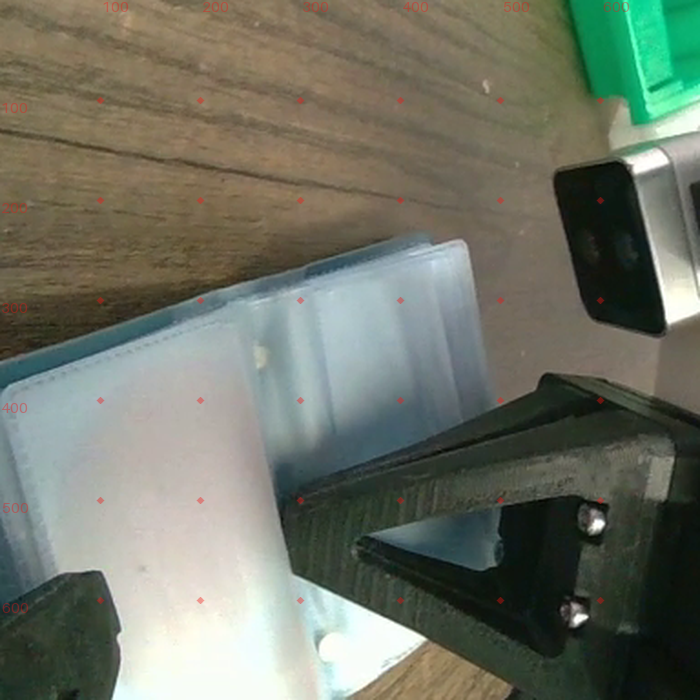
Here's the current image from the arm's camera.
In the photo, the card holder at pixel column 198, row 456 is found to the left of the gripper.
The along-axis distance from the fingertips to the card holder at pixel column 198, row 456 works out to 35mm.
